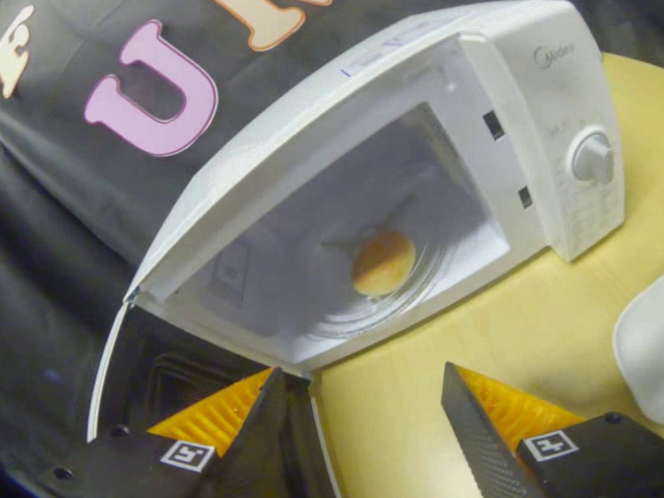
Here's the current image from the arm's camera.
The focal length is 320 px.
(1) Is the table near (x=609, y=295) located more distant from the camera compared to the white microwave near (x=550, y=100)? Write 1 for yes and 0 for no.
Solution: 1
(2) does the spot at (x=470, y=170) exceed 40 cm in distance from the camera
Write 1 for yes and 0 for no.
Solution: 0
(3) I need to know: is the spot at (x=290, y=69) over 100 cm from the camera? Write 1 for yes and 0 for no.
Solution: 0
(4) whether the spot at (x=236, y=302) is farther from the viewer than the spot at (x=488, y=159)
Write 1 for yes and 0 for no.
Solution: 1
